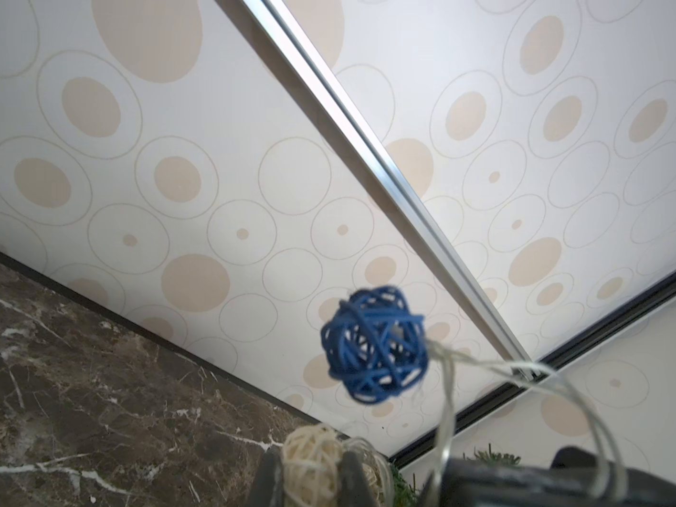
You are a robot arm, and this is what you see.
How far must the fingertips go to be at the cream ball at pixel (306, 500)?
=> 12 mm
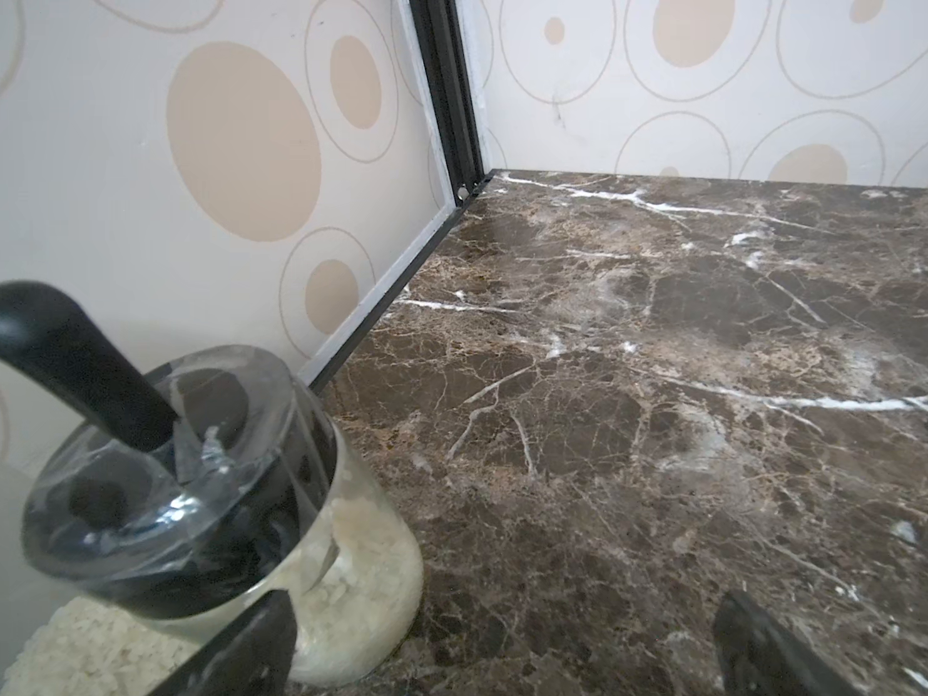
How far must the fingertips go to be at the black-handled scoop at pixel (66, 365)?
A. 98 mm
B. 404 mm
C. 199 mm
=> A. 98 mm
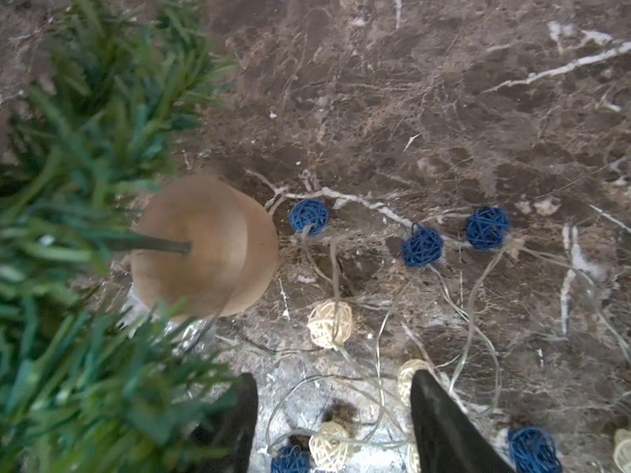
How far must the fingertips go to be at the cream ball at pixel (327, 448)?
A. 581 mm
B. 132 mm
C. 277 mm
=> B. 132 mm
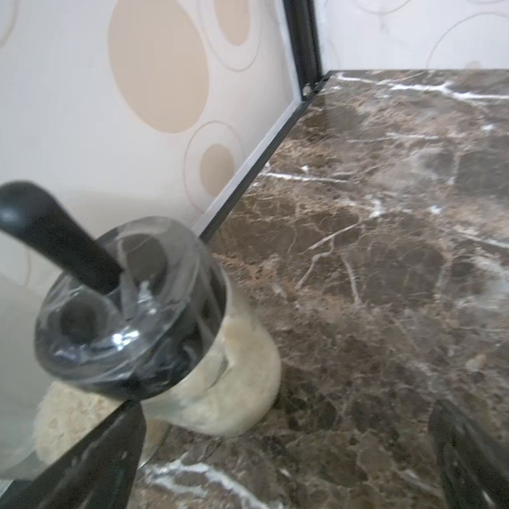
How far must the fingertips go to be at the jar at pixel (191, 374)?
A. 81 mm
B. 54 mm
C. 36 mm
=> C. 36 mm
